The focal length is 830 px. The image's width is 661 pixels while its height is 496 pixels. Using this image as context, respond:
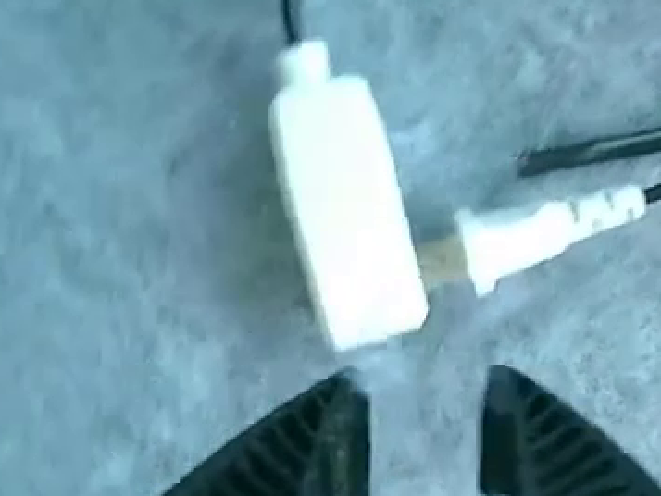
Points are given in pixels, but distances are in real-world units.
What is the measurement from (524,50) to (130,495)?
131mm

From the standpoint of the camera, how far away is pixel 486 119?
0.591 feet

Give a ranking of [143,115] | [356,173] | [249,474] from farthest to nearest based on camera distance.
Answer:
1. [143,115]
2. [356,173]
3. [249,474]

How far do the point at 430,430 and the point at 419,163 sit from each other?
0.202 ft

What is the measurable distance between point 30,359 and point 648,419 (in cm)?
14.0

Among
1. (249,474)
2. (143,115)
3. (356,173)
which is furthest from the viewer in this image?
(143,115)

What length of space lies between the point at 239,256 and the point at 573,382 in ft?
0.27

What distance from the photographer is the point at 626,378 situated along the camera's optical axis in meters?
0.19

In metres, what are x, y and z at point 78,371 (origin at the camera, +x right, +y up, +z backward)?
(-0.054, -0.026, -0.189)

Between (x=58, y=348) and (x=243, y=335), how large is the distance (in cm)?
3.9

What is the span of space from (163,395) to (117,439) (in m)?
0.01

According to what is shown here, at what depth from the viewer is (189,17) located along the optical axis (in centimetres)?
17.6

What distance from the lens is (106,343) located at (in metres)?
0.19

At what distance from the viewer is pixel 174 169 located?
18.1 centimetres

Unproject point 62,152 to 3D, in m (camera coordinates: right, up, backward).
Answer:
(-0.054, 0.020, -0.180)

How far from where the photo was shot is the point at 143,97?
0.585 ft

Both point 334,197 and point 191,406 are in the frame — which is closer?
point 334,197

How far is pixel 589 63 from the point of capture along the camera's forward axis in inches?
7.03

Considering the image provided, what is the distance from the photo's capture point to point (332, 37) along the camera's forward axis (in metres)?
0.18

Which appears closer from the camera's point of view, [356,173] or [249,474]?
[249,474]

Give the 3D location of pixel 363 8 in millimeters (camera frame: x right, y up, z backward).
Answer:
(7, 50, -176)

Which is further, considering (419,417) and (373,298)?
(419,417)

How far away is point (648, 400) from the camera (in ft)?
0.63
